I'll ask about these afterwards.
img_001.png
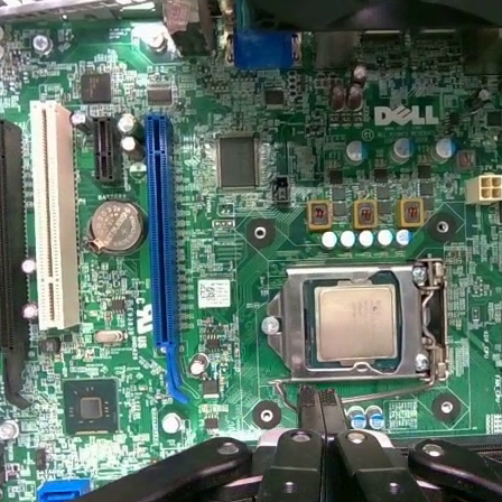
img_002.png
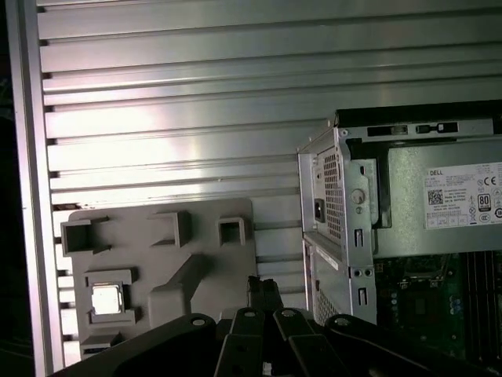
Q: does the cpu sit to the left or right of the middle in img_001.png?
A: right
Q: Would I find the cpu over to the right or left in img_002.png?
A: left
